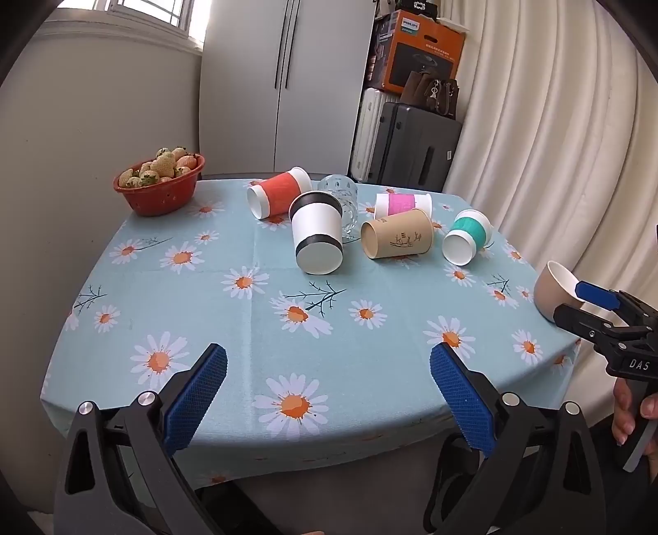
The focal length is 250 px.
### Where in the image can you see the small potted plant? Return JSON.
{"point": null}

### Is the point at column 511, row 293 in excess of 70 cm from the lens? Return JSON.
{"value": false}

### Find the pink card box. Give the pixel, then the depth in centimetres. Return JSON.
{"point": null, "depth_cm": null}

